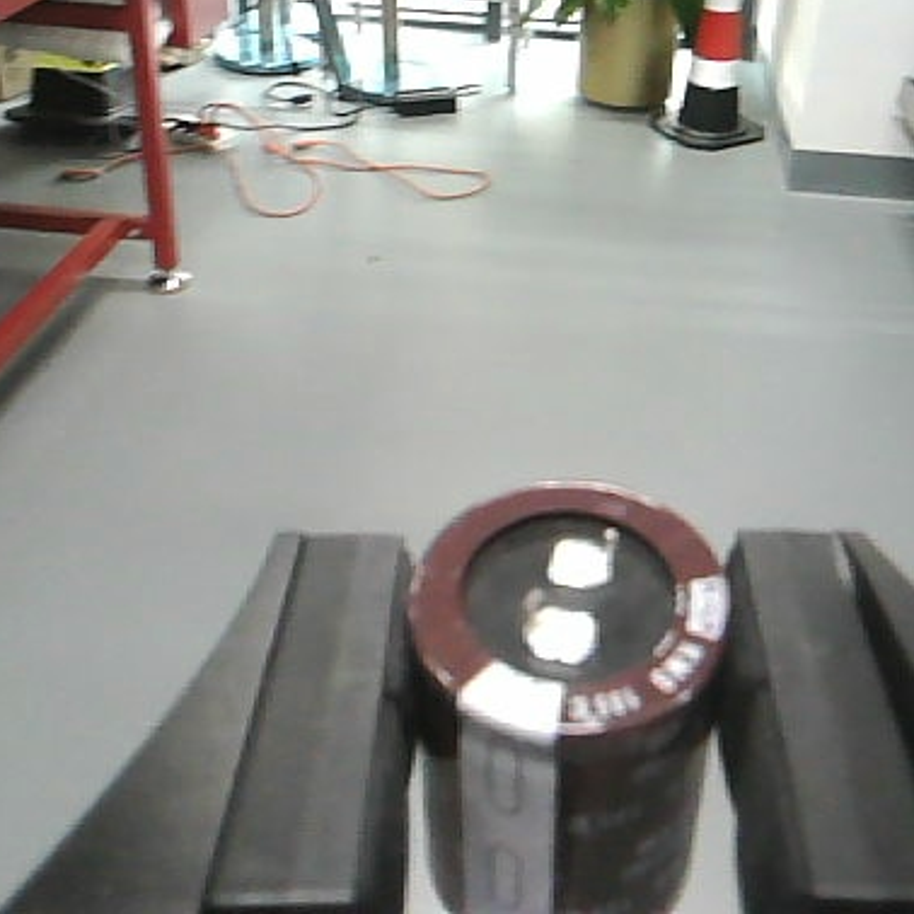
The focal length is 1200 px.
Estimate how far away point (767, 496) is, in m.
1.948
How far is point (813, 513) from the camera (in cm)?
191.8
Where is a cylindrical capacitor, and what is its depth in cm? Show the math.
Position in the image: (571, 600)
Opposite edges: (421, 698), (709, 698)
Size in pixels = 709 - 421 = 288 px
Real size ≈ 2.4 cm
Distance = focal length × real size / size in pixels = 1200 × 2.4 / 288 = 10.0 cm
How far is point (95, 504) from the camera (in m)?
1.812
